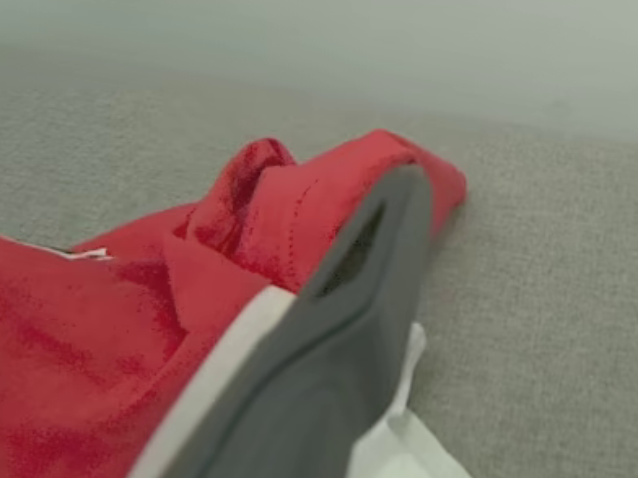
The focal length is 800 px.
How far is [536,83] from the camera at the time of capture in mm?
589

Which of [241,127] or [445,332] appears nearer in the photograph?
[445,332]

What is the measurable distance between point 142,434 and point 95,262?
0.213 feet

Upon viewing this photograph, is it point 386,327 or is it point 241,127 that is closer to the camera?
point 386,327

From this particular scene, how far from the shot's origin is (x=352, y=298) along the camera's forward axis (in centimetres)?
9.1

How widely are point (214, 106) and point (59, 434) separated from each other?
0.239 meters

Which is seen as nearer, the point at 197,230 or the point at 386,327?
the point at 386,327

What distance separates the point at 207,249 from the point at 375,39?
392 millimetres

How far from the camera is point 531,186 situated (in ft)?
1.204

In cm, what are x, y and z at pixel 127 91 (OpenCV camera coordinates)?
(-9.6, -7.8, 45.5)

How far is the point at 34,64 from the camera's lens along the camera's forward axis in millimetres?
493

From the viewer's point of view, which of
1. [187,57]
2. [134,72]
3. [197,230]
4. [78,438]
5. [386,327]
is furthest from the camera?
[187,57]

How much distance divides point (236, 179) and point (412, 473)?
0.117 metres

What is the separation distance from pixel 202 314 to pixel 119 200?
13.7 cm

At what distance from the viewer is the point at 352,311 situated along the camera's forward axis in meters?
0.089

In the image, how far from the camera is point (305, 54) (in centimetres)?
65.4

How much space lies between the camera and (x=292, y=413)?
0.268 ft

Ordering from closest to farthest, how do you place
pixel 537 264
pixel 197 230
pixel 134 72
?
pixel 197 230 < pixel 537 264 < pixel 134 72

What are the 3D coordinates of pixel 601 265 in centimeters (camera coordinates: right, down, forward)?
(11.4, 1.3, 31.7)

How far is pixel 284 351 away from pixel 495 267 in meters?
0.245

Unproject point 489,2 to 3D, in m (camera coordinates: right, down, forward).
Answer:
(0.118, -0.173, 0.563)

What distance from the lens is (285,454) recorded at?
0.079 metres

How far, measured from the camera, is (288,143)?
405mm
